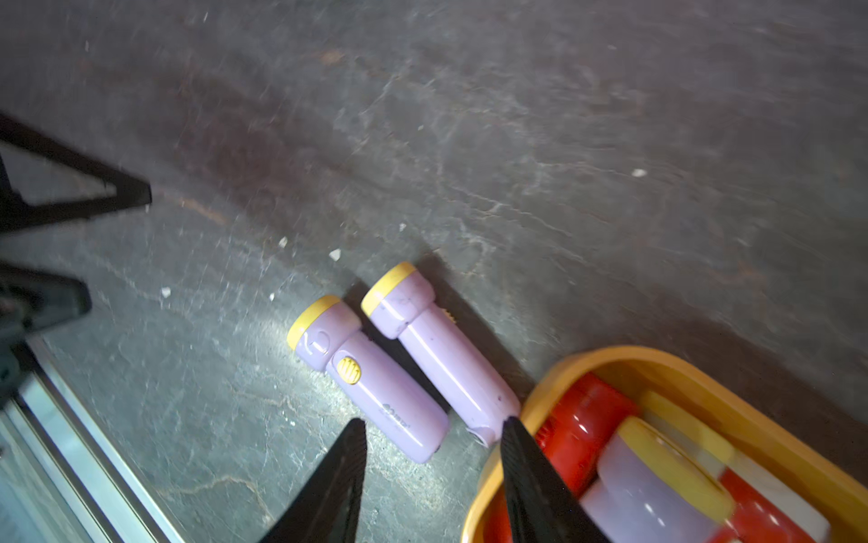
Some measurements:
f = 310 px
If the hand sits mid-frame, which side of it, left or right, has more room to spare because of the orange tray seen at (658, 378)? left
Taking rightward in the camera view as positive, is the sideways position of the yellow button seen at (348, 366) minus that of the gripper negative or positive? negative
